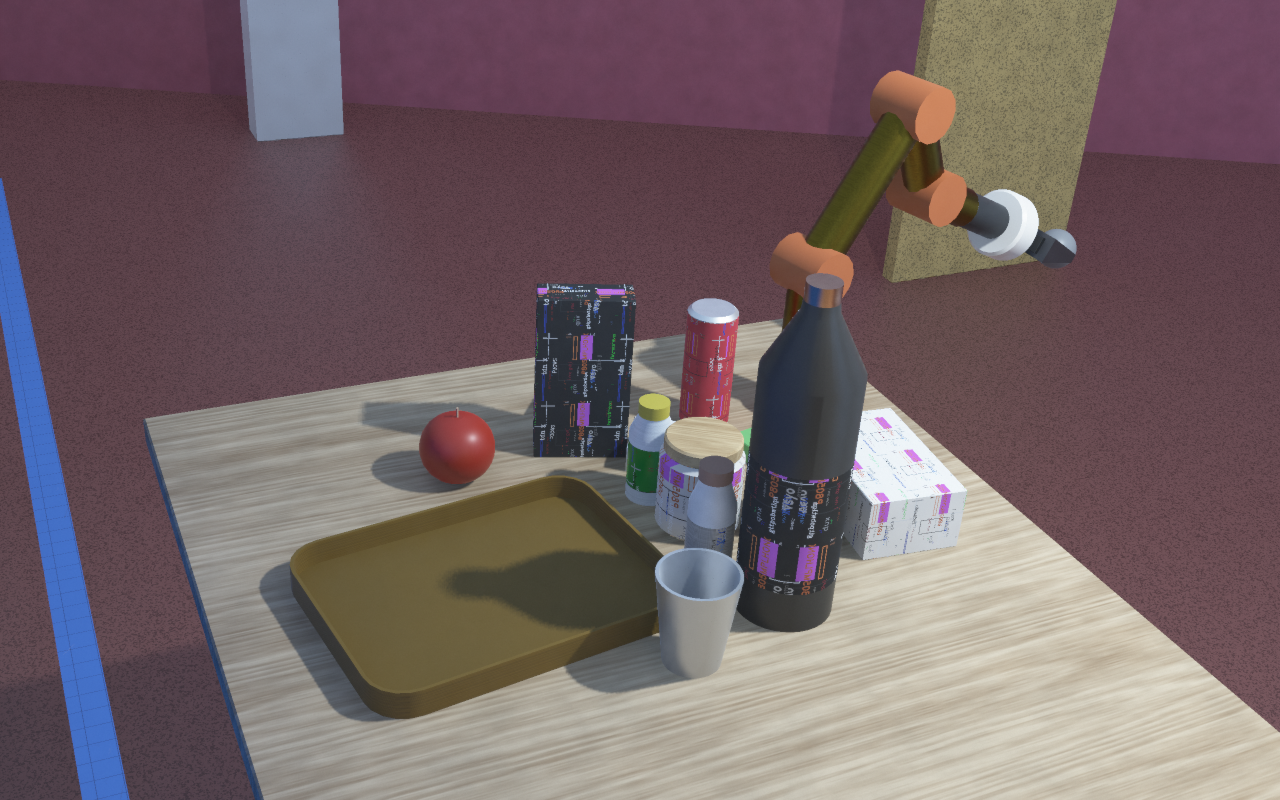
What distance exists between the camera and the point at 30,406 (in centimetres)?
97.5

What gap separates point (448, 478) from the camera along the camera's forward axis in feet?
4.54

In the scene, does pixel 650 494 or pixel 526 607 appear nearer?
pixel 526 607

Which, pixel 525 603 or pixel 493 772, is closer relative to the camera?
pixel 493 772

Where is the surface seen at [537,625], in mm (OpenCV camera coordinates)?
(-87, 191, 1221)

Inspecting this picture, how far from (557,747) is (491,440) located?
1.242ft

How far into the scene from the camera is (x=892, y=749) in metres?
1.12

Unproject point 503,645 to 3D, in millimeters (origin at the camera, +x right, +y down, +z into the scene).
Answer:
(-113, 203, 1196)

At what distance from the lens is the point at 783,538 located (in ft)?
3.91

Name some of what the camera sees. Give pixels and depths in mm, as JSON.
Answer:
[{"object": "bottle", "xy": [646, 448], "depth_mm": 1364}]

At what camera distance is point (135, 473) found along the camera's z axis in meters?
2.77

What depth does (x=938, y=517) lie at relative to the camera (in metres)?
1.34

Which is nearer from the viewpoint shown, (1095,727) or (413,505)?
(1095,727)

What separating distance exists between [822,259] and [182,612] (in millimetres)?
1436

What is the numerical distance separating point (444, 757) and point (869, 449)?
527 mm

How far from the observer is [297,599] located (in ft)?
4.04

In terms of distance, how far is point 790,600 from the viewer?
48.08 inches

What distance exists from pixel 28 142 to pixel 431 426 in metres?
3.39
